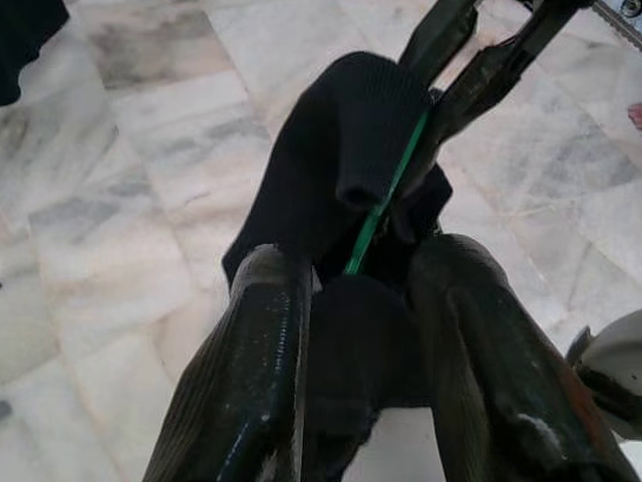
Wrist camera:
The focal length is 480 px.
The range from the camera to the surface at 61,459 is 31.0 inches.
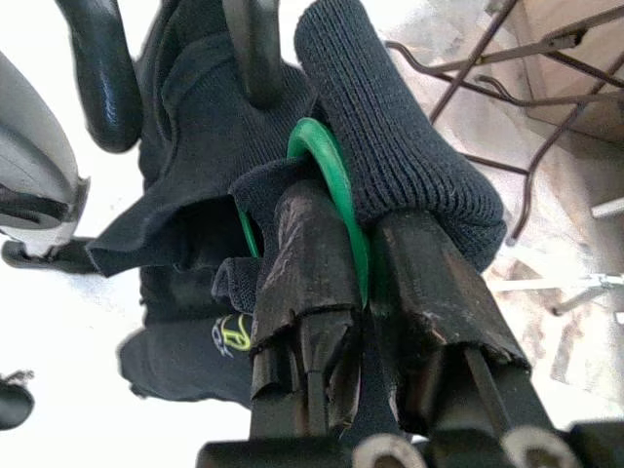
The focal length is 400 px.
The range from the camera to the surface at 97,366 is 27.4 inches.
